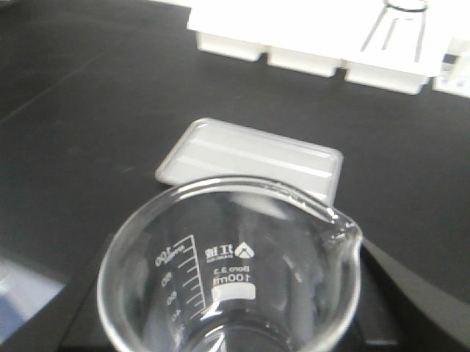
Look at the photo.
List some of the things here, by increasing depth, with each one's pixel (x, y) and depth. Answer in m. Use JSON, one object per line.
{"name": "clear plastic tray", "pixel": [208, 147], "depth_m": 0.551}
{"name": "white plastic container", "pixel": [229, 28], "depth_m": 0.718}
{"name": "white plastic container", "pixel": [306, 36], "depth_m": 0.789}
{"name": "white plastic container", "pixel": [391, 48], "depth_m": 0.793}

